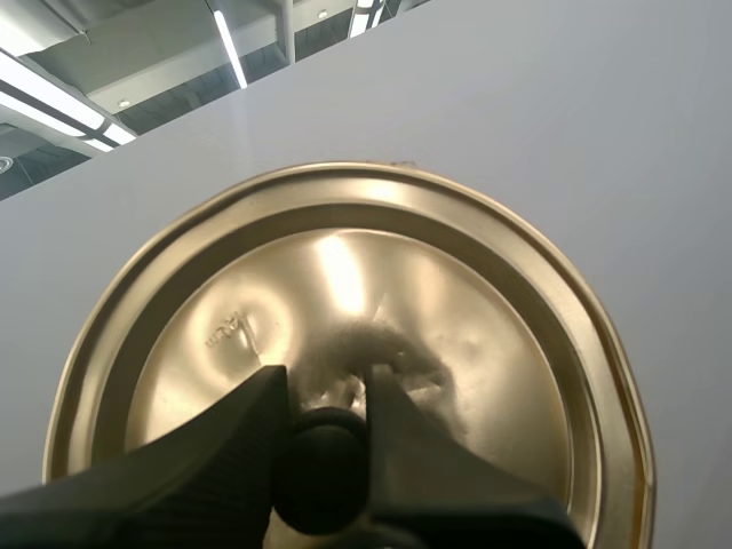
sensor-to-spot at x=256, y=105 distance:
271 millimetres.
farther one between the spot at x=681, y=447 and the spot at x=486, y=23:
The spot at x=486, y=23.
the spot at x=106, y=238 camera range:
249 millimetres.
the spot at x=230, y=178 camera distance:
259 millimetres.
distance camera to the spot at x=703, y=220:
267 millimetres.
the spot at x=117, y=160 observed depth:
257 millimetres.
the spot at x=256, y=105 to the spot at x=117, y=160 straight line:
87 millimetres.
